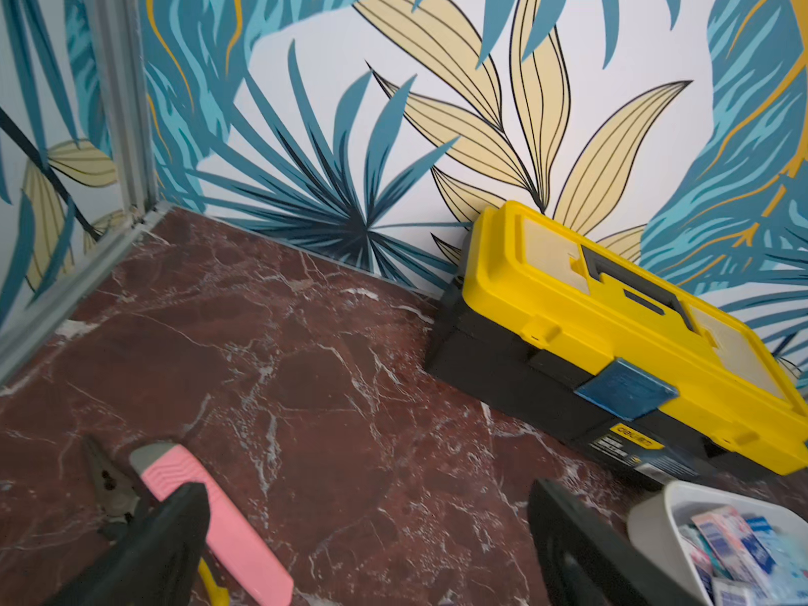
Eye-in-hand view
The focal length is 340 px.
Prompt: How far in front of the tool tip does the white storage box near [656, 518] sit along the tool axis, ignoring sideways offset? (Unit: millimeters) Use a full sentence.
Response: Projected onto the approach axis, the distance from the fingertips to the white storage box near [656, 518] comes to 153 millimeters.

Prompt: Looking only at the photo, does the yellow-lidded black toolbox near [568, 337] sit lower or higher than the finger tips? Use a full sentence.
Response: In the photo, the yellow-lidded black toolbox near [568, 337] appears higher than the finger tips.

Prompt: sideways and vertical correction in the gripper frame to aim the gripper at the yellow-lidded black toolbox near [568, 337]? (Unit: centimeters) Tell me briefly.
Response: Go 18.7 centimeters to the right and 8.3 centimeters down.

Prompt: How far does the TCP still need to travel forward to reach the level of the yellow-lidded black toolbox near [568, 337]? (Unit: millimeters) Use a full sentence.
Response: In the gripper's forward direction, the gap from the tips to the yellow-lidded black toolbox near [568, 337] measures 206 millimeters.

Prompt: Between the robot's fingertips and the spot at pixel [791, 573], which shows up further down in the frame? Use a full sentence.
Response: The spot at pixel [791, 573] is further down in the frame.

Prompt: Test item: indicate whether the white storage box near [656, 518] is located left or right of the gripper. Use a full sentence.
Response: With respect to the fingers, the white storage box near [656, 518] is located on the right.

